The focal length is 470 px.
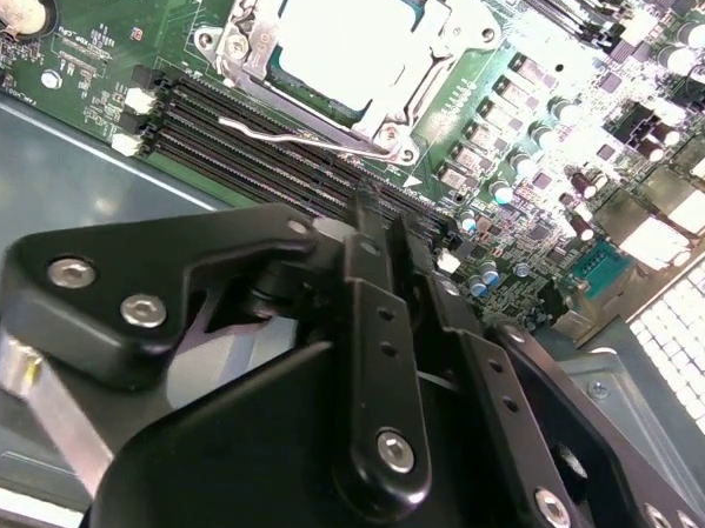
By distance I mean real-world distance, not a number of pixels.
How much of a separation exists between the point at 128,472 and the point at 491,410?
57mm

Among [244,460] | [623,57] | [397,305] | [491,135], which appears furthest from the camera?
[491,135]

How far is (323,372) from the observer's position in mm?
82

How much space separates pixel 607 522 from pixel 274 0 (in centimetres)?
17.9

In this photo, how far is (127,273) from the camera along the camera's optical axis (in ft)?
0.244

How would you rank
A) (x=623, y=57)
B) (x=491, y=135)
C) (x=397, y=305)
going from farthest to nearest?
(x=491, y=135) → (x=623, y=57) → (x=397, y=305)

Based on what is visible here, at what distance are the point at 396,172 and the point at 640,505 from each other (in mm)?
155

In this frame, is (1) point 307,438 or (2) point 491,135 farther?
(2) point 491,135

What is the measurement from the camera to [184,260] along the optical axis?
3.28 inches

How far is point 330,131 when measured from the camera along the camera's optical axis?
0.645ft

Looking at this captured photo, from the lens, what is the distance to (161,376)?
0.070 metres

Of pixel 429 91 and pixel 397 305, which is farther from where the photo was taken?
pixel 429 91

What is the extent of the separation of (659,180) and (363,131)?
12.7 cm

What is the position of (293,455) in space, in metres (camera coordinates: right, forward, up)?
(-0.008, 0.065, -0.027)

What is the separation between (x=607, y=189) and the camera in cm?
20.9

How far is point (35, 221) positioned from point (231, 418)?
0.210 meters

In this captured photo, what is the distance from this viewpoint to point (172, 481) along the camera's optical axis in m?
0.054

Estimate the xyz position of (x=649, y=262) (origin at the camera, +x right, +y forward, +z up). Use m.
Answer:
(0.124, 0.195, 0.001)

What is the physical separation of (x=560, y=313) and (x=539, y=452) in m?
0.159

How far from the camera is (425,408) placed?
3.40 inches

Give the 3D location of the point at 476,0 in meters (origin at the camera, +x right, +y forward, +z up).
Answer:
(0.045, 0.169, 0.097)

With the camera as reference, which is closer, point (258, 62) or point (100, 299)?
point (100, 299)

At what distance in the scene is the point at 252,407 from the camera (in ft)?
0.226
